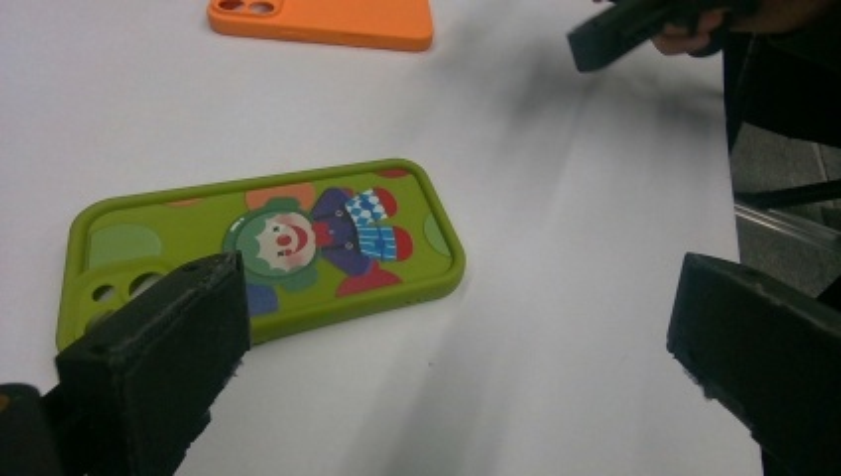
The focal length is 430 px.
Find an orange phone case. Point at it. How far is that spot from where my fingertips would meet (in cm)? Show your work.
Where the fingertips would meet: pixel (457, 266), depth ≈ 11.4 cm
Orange phone case: pixel (371, 24), depth ≈ 30.0 cm
Forward = object depth - fingertip depth = 30.0 - 11.4 = 18.6 cm
Right of the fingertips ≈ -4.4 cm
Down from the fingertips ≈ -15.7 cm
Straight-line distance = √(forward² + right² + down²) = √(18.6² + (-4.4)² + (-15.7)²) = 24.7 cm
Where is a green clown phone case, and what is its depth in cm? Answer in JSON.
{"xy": [340, 233], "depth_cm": 18.7}
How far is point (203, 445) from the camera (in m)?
0.14
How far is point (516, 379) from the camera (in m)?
0.17
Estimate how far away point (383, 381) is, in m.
0.16
